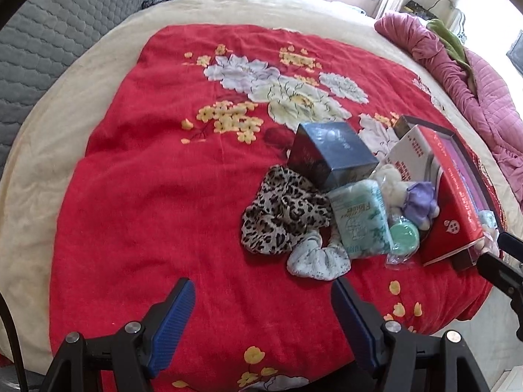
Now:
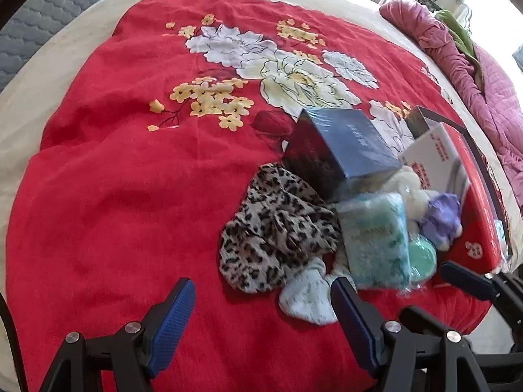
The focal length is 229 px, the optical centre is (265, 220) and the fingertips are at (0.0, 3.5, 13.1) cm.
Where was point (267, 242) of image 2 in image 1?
[276, 217]
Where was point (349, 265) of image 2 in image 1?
[341, 239]
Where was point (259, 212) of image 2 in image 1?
[270, 198]
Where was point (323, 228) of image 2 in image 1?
[319, 210]
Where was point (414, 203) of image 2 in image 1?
[395, 192]
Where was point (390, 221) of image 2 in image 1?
[368, 200]
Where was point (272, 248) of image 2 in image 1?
[280, 221]
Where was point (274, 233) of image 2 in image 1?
[281, 211]
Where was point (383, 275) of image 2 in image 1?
[368, 243]
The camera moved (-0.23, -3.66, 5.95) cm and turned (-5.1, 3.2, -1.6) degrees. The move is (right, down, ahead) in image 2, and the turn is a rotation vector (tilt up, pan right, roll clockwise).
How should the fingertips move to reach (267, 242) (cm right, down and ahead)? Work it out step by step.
In image 1: (276, 217)
Lens distortion: small
With the camera's turn undone = (276, 217) rotated by (5.1, -3.2, 1.6) degrees = (264, 197)
Shift in y = 197 - 242 = -45 px
Pixels from centre = 197 - 220 = -23 px
Depth = (focal length * move down - pixels from centre * move ahead) / shift = (229 * (-3.66) - (-23) * 5.95) / (-45) = (-838.14 - (-136.85)) / (-45) = -701.29 / (-45) = 15.6 cm
Right of the camera = (x - centre x) * depth / focal length = (267 - 265) * 15.6 / 229 = 0.1 cm
Down from the camera = (y - centre y) * depth / focal length = (242 - 220) * 15.6 / 229 = 1.5 cm
Offset = (right, down, depth) - fingertips = (0.1, 1.5, 15.6) - (0.0, 3.5, 13.1) = (0.1, -2.0, 2.5) cm
Would closing now pinch that exact spot? no
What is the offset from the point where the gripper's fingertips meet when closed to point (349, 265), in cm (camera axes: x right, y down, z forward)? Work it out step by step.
In image 1: (341, 239)
Lens distortion: small
With the camera's turn undone = (341, 239) rotated by (5.1, -3.2, 1.6) degrees = (327, 220)
Shift in y = 220 - 265 = -45 px
Pixels from centre = 220 - 220 = 0 px
Depth = (focal length * move down - pixels from centre * move ahead) / shift = (229 * (-3.66) - 0 * 5.95) / (-45) = (-838.14 - 0) / (-45) = -838.14 / (-45) = 18.6 cm
Right of the camera ≈ 7.3 cm
Down from the camera ≈ 3.8 cm
Offset = (right, down, depth) - fingertips = (7.3, 3.8, 18.6) - (0.0, 3.5, 13.1) = (7.3, 0.3, 5.5) cm
Would closing now pinch that exact spot? no
